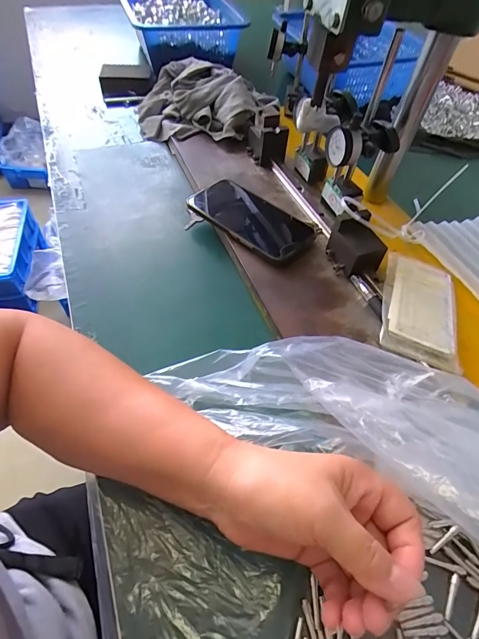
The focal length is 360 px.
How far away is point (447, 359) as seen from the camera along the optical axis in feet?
1.080

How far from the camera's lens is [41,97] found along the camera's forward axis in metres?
1.041

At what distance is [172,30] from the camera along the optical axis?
2.182 ft

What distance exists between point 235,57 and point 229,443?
791 millimetres

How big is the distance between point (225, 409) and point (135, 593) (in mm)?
134

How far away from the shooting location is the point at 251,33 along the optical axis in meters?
0.709

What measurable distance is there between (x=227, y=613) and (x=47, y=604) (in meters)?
0.208

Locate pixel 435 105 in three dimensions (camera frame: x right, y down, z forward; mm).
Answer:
(370, -404, 688)

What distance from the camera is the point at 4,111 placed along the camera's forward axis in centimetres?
214.6

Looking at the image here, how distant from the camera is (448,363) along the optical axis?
329mm

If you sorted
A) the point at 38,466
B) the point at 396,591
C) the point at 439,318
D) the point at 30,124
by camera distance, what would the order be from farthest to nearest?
1. the point at 30,124
2. the point at 38,466
3. the point at 439,318
4. the point at 396,591

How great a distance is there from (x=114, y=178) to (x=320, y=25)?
1.120 ft

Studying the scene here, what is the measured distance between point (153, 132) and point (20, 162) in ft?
5.218

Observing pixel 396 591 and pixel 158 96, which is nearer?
pixel 396 591

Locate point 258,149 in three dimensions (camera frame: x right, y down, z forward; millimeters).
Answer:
(27, -248, 533)

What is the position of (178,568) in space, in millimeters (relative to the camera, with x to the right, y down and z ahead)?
(-42, 171, 250)

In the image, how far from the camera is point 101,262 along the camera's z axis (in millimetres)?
446

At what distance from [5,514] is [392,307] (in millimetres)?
508

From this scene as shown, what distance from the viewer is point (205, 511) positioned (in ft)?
0.754

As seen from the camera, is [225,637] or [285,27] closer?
[225,637]

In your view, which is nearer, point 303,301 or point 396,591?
point 396,591

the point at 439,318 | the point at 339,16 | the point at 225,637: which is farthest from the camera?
the point at 439,318

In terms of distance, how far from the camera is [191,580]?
0.245m
